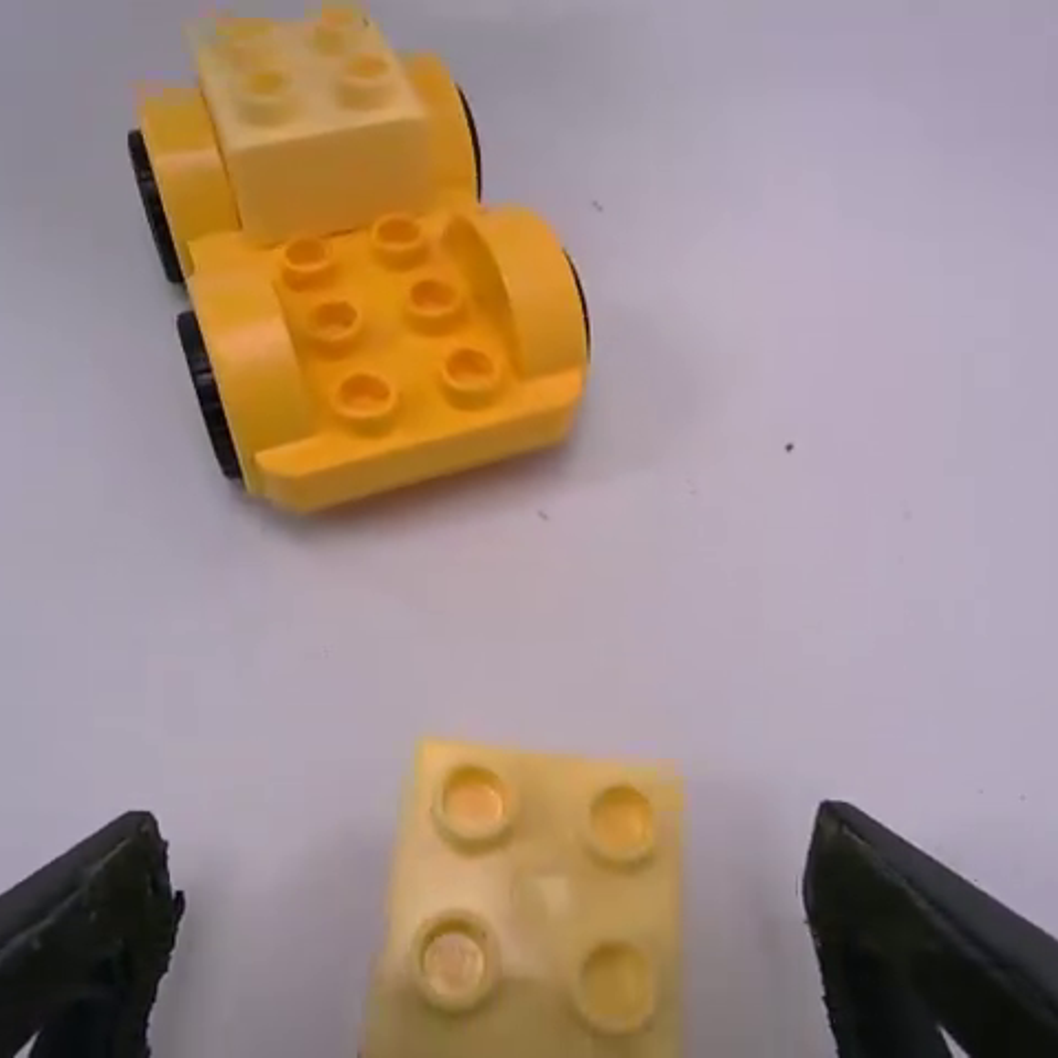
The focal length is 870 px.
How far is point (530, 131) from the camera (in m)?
0.200
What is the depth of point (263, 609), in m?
0.131
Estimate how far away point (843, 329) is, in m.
0.170
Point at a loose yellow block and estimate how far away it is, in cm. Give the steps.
Position in the image: (536, 891)
Opposite edges: (386, 897), (681, 901)
Size in the image = √((681 - 386)² + (901 - 897)²) = 295 px
Real size ≈ 3.1 cm
Depth = focal length · real size / size in the image = 870 · 3.1 / 295 = 9.1 cm
